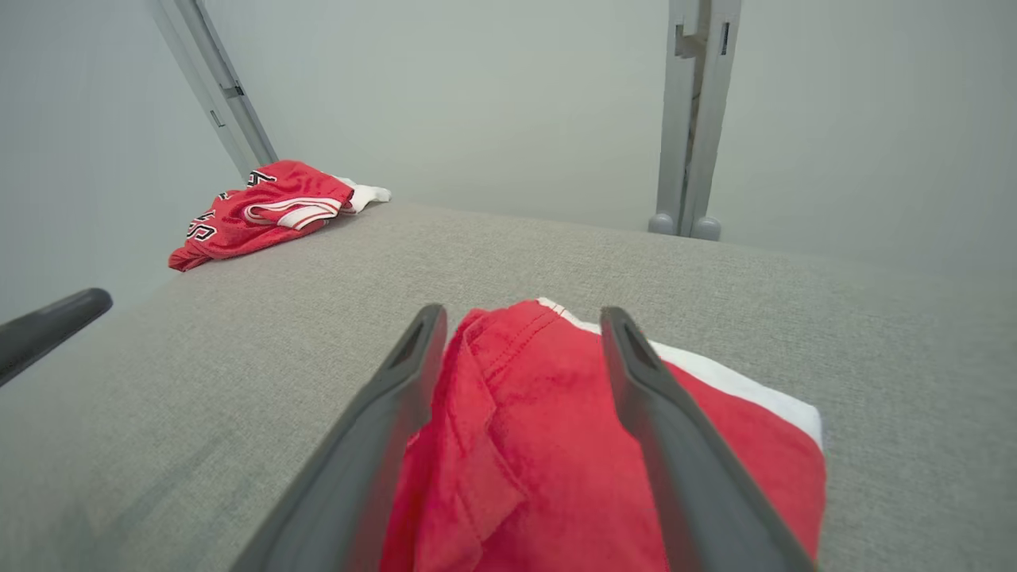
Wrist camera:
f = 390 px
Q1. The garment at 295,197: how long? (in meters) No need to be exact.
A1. Approx. 0.20 meters.

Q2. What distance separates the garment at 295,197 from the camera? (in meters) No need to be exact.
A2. Approx. 0.49 meters.

